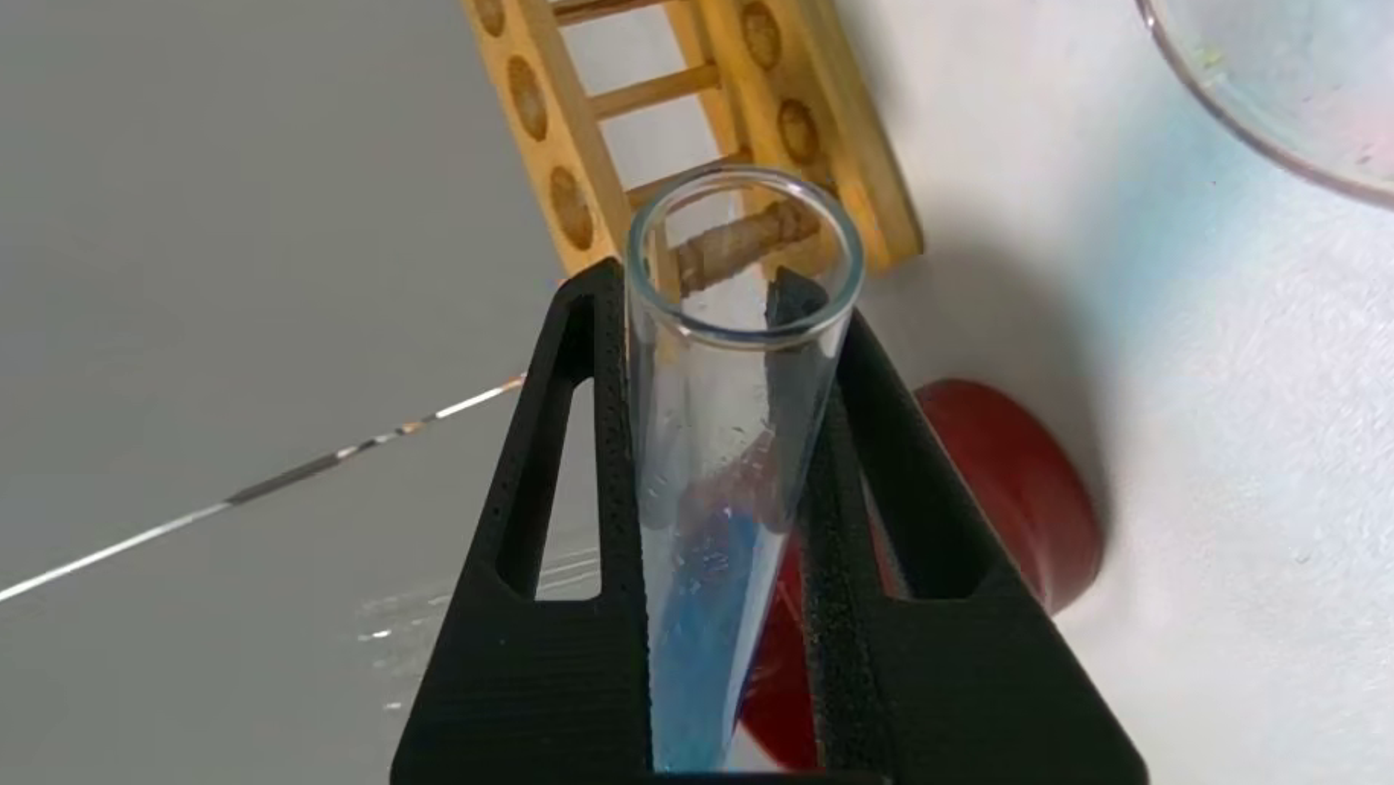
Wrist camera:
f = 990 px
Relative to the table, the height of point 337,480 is 153 mm.
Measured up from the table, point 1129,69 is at 0 mm.
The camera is 175 mm above the table.
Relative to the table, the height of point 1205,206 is 0 mm.
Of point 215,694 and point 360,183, point 215,694 is higher.
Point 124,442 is 224 mm above the table.
